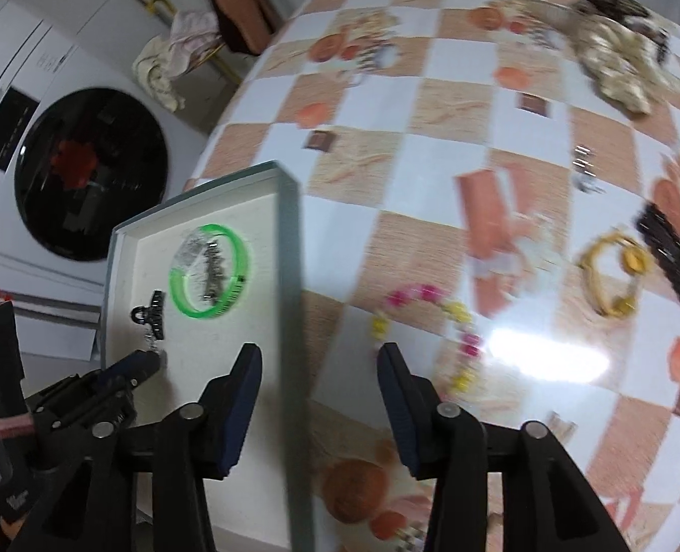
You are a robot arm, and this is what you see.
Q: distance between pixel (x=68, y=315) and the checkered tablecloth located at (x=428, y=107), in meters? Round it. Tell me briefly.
I'd say 0.80 metres.
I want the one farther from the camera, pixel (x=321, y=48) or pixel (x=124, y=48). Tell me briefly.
Pixel (x=124, y=48) lies farther out.
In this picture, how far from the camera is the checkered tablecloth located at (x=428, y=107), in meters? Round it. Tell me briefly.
It's roughly 0.21 metres from the lens.
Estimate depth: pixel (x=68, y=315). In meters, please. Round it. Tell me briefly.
Estimated at 0.52 metres.
